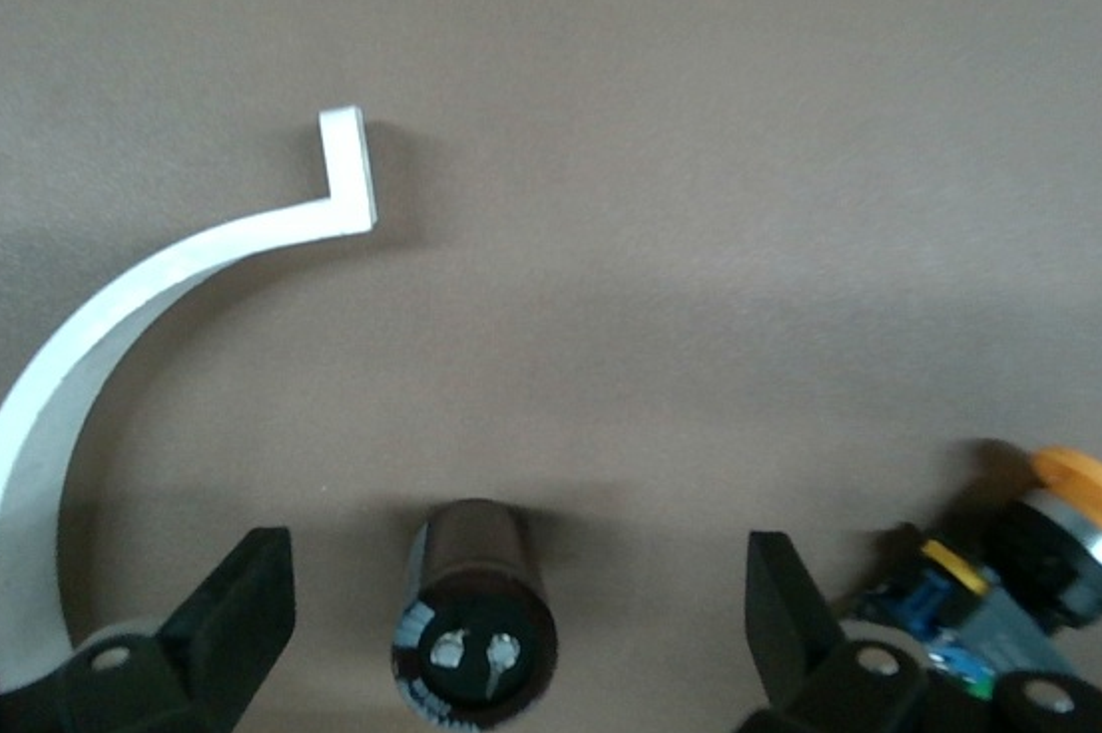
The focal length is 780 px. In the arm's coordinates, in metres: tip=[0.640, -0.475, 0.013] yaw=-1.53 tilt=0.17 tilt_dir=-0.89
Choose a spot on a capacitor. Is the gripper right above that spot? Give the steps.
Capacitor: at (473, 618)
Where the gripper would land: (519, 575)
Gap right in the picture ≈ -0.010 m
Gap up in the picture ≈ 0.004 m
Picture right, in the arm's axes = (cos(yaw), sin(yaw)) = (cos(-1.53), sin(-1.53)) = (0.041, -0.999)
Picture up, in the arm's axes = (-sin(yaw), cos(yaw)) = (0.999, 0.041)
Move = gap right × picture right + gap up × picture up = -0.010 × (0.041, -0.999) + 0.004 × (0.999, 0.041) = (0.004, 0.010) m
New position = tip + move = (0.640, -0.475) + (0.004, 0.010) = (0.644, -0.465) m
Distance to move = √(0.004² + 0.010²) = 0.011 m
Lined up (within 0.02 m)? 0.011 < 0.02, so yes
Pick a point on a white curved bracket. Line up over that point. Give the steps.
White curved bracket: at (116, 337)
Where the gripper would land: (519, 575)
Gap right in the picture ≈ -0.078 m
Gap up in the picture ≈ 0.053 m
Picture right, in the arm's axes = (cos(yaw), sin(yaw)) = (cos(-1.53), sin(-1.53)) = (0.041, -0.999)
Picture up, in the arm's axes = (-sin(yaw), cos(yaw)) = (0.999, 0.041)
Move = gap right × picture right + gap up × picture up = -0.078 × (0.041, -0.999) + 0.053 × (0.999, 0.041) = (0.050, 0.080) m
New position = tip + move = (0.640, -0.475) + (0.050, 0.080) = (0.690, -0.395) m
Distance to move = √(0.050² + 0.080²) = 0.094 m
Lined up to begin with (within 0.02 m)? 0.094 ≥ 0.02, so no
